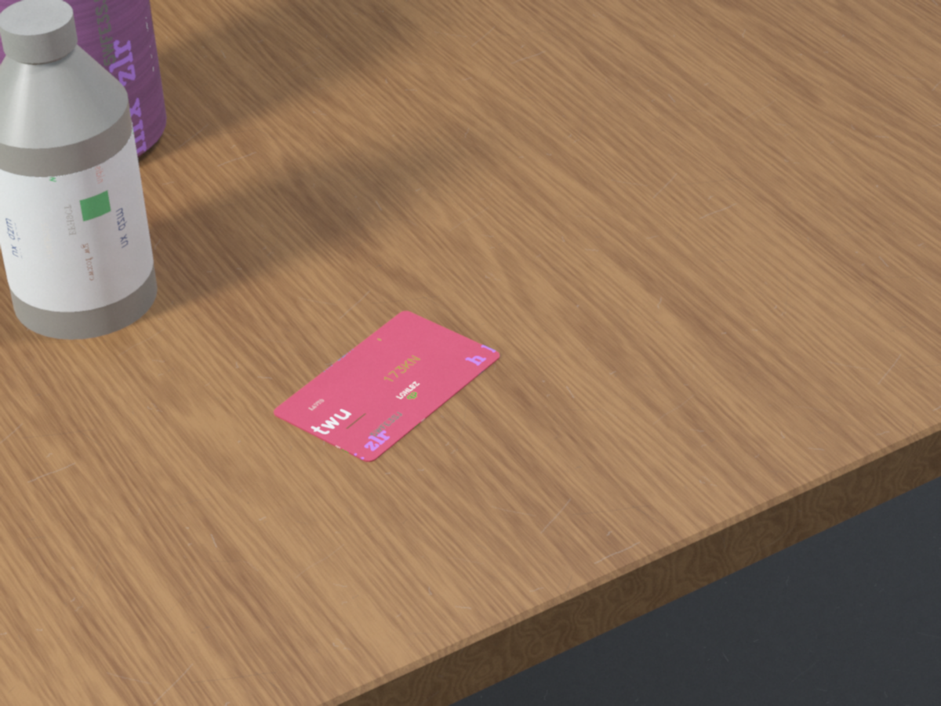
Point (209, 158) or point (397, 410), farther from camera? point (209, 158)
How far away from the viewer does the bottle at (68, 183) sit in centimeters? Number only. 95.6
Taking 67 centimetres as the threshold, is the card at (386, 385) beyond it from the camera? Yes.
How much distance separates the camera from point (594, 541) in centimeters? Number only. 89.1
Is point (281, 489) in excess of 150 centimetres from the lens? No.
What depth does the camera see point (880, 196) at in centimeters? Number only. 106.4
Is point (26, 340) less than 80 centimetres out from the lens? No.
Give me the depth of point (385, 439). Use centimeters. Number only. 94.3
